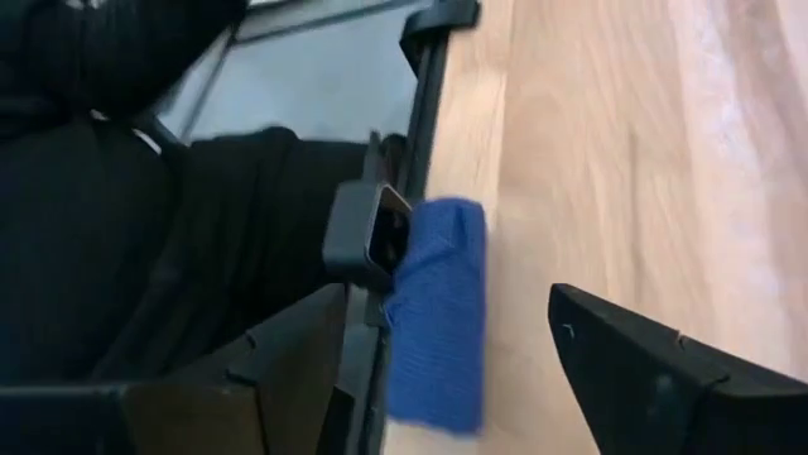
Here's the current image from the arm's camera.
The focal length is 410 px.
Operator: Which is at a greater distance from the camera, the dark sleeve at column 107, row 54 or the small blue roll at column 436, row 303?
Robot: the dark sleeve
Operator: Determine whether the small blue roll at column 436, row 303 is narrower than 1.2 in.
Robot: nope
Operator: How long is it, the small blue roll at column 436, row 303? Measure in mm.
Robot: 97 mm
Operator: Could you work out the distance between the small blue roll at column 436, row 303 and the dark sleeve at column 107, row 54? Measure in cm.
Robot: 41.6 cm
